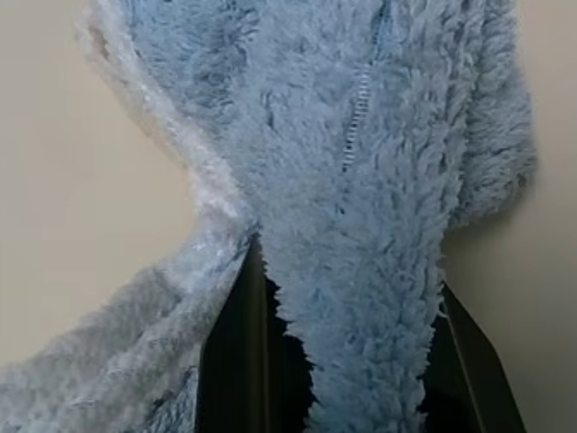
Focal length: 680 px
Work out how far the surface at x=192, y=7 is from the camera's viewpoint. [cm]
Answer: 12.5 cm
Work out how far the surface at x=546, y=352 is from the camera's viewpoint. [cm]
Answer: 15.4 cm
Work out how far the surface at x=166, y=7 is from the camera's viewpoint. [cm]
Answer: 12.7 cm
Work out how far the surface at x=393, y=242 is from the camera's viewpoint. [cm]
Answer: 10.0 cm
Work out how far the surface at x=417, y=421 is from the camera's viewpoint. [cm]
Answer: 9.3 cm
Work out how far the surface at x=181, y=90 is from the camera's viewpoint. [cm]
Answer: 12.5 cm
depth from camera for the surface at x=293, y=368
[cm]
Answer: 9.5 cm
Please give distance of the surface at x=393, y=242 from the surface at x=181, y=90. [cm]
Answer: 5.1 cm
